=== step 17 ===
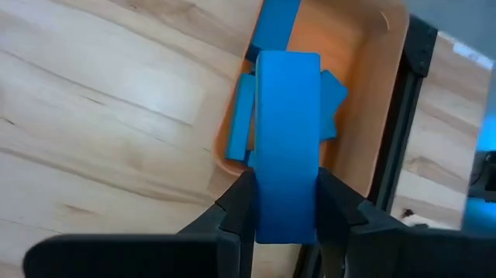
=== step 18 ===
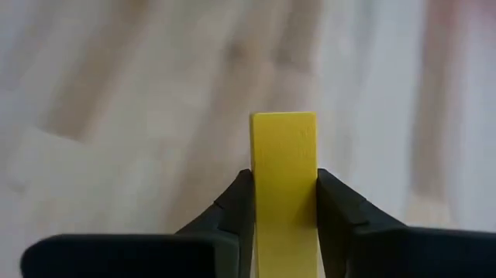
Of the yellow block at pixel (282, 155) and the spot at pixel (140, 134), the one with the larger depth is the spot at pixel (140, 134).
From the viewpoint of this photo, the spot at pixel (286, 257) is 99 millimeters away.
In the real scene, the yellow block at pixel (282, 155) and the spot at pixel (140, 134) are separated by 150 millimeters, point to point.
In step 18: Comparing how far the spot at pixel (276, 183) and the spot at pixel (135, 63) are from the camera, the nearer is the spot at pixel (276, 183).
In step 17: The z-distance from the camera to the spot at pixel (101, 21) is 219 millimeters.
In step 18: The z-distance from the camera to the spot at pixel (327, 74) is 222 millimeters.
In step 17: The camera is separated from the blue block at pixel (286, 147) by 92 millimeters.
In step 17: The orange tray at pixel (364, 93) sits 246 millimeters from the camera.
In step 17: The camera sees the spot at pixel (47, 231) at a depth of 196 millimeters.
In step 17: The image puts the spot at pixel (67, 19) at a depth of 212 millimeters.
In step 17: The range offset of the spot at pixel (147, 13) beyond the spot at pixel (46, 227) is 33 millimeters.
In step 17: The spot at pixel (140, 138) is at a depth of 219 millimeters.
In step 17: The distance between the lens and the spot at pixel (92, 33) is 216 millimeters.
